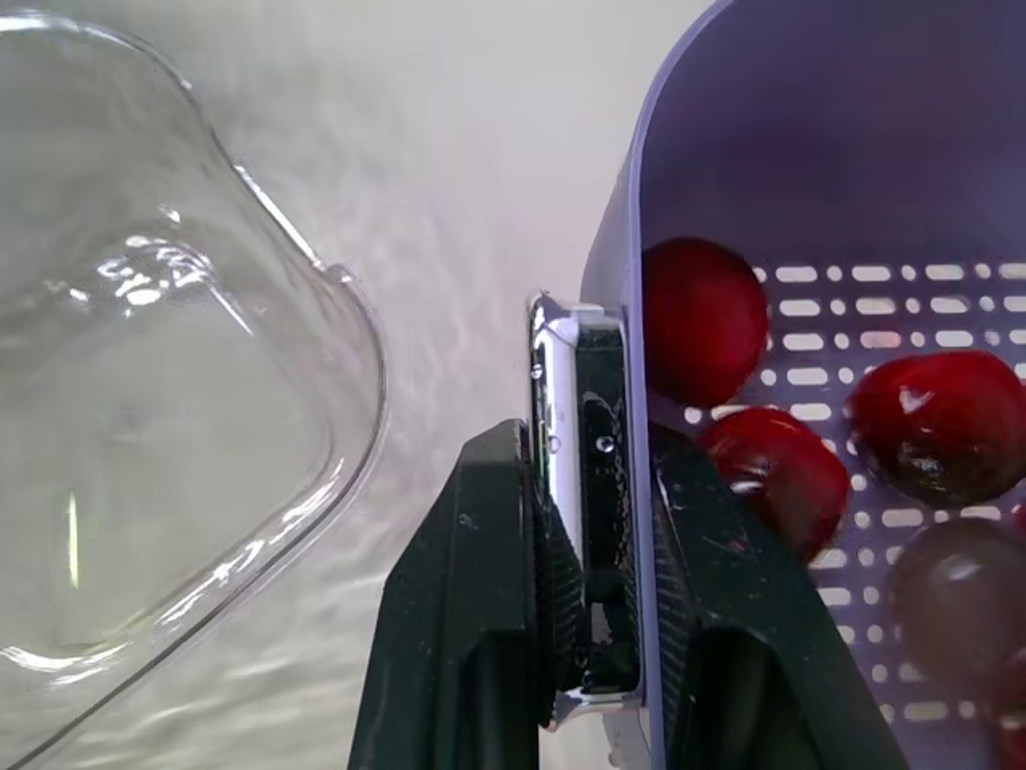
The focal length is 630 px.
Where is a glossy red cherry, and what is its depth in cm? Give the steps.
Pixel: (938, 421)
Endpoints: (931, 356), (948, 504)
Size in the image = √((948 - 931)² + (504 - 356)²) = 149 px
Real size ≈ 2.8 cm
Distance = focal length · real size / size in the image = 630 · 2.8 / 149 = 11.8 cm
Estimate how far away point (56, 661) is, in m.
0.18
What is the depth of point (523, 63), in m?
0.25
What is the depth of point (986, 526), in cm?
12.1
